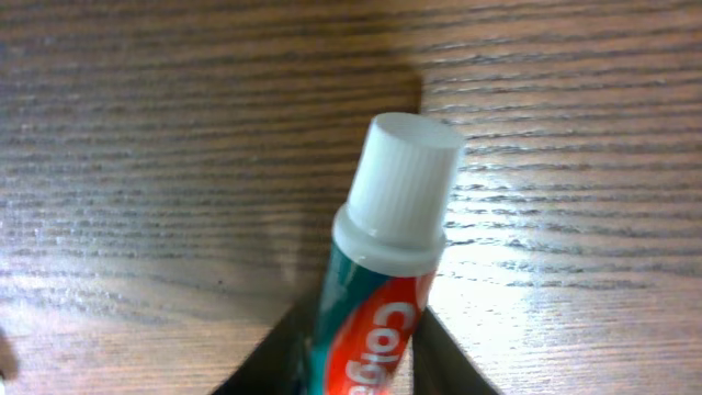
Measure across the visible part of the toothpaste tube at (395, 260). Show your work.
Physical span ≈ 2.0 cm
Endpoints: (331, 249), (435, 268)
Apparent span = √((435 - 331)² + (268 - 249)²) = 106 px
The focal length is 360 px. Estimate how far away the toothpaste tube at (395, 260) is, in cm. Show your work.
Distance = focal length × physical span / apparent span = 360 × 2.0 / 106 = 6.8 cm
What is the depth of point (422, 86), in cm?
6.7
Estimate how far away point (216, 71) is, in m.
0.065
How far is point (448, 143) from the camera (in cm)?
6.3
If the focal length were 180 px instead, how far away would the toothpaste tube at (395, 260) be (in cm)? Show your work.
Distance = focal length × physical span / apparent span = 180 × 2.0 / 106 = 3.4 cm
